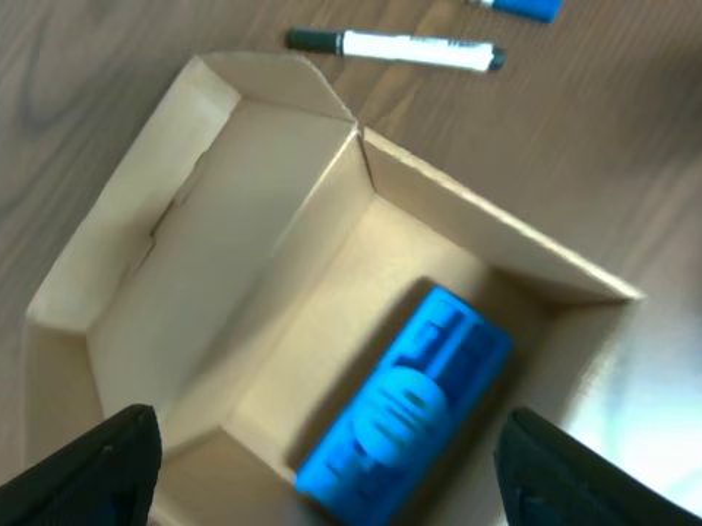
EE-frame vertical error the blue case at (367, 465) (inches; count down as positive) ... 5.7
the black marker at (471, 56) up/down offset (gripper frame) (inches; positive means down) ... -2.3
required lateral move for the black marker at (471, 56) ... right
left or right from the gripper to the blue case at (367, 465) ... right
the black marker at (471, 56) forward offset from the gripper tips along the tool axis (inches) ... 9.7
